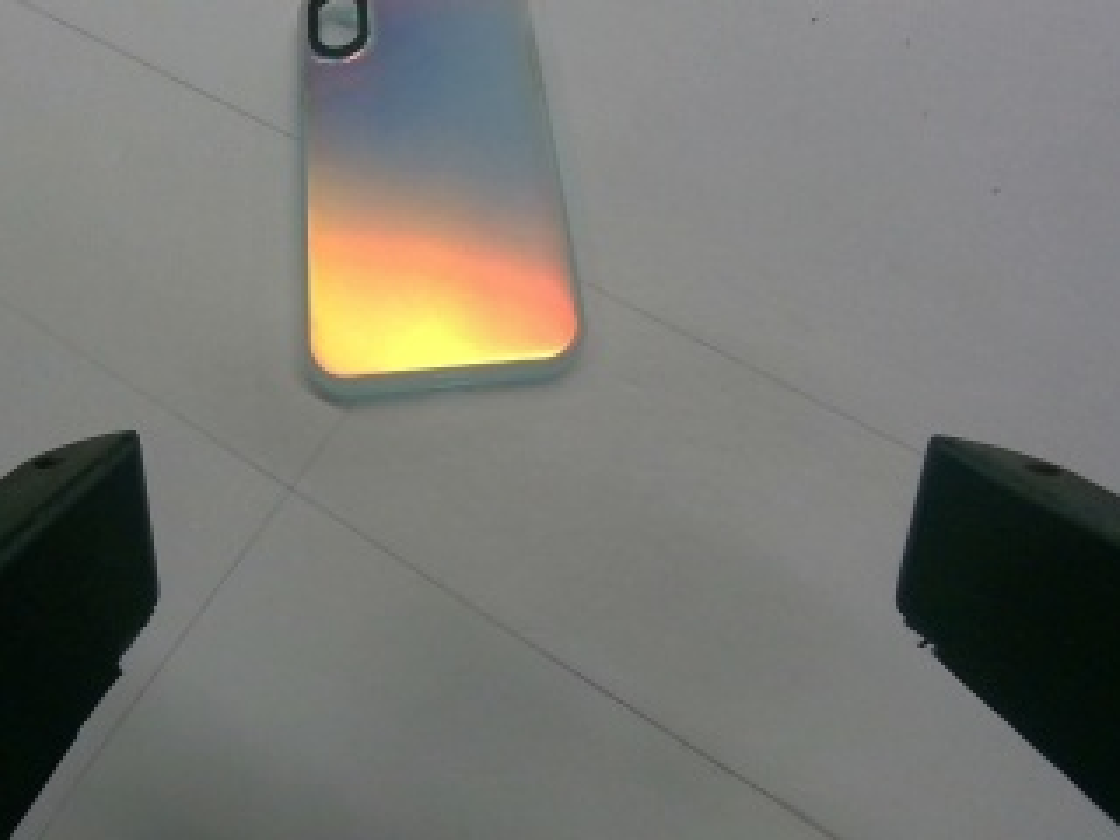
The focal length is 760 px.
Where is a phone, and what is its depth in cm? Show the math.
Pixel: (442, 288)
Edges: (307, 200), (558, 190)
Size in the image = sqrt((558 - 307)**2 + (200 - 190)**2) = 251 px
True size ~ 7.5 cm
Depth = focal length * true size / size in the image = 760 * 7.5 / 251 = 22.7 cm
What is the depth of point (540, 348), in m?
0.204
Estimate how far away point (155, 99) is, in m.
0.247
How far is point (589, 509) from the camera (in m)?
0.192
